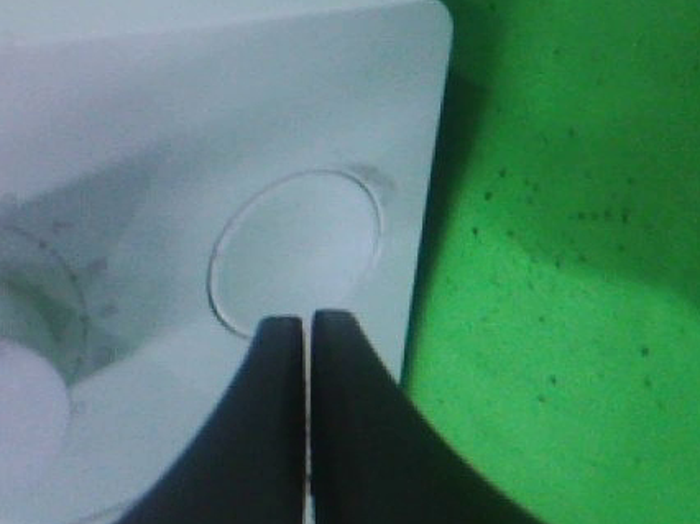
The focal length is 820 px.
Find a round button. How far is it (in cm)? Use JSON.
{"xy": [294, 252], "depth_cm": 14.0}
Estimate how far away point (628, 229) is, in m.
0.129
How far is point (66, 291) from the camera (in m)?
0.124
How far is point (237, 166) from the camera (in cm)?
12.7
